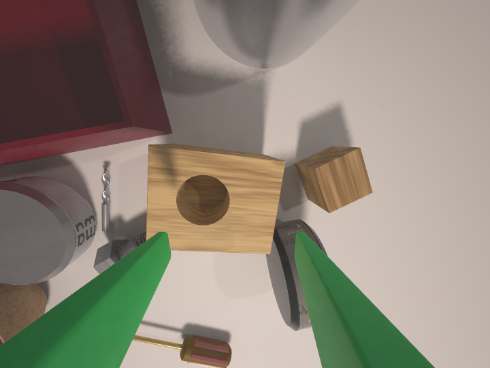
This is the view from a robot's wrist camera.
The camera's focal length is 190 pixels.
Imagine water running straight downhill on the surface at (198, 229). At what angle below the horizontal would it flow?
around 0°
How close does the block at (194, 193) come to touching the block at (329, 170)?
around 3.4 cm
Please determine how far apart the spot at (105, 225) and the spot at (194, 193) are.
around 9.8 cm
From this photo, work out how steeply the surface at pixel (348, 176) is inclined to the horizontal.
around 0°
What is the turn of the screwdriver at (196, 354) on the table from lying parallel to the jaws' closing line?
around 24°
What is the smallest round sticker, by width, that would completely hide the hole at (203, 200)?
around 3.4 cm
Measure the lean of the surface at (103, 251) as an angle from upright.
around 30°
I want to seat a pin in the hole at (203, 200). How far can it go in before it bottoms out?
around 3.2 cm
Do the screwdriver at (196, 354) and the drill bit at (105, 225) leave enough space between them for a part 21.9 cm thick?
no
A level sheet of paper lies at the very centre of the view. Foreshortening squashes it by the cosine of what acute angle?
around 14°
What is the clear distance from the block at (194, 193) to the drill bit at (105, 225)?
around 5.3 cm
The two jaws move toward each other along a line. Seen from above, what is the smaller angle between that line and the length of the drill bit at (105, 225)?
around 81°
